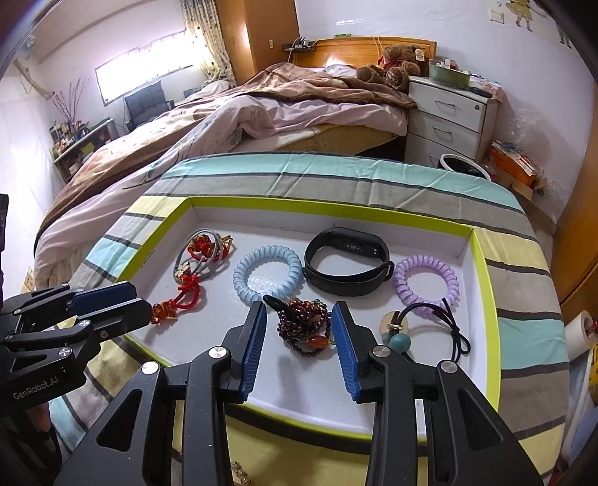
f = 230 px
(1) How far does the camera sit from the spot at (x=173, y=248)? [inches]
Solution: 8.4 in.
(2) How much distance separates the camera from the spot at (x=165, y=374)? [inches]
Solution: 2.6 in.
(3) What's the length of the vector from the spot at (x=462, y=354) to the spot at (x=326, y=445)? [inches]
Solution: 4.1 in.
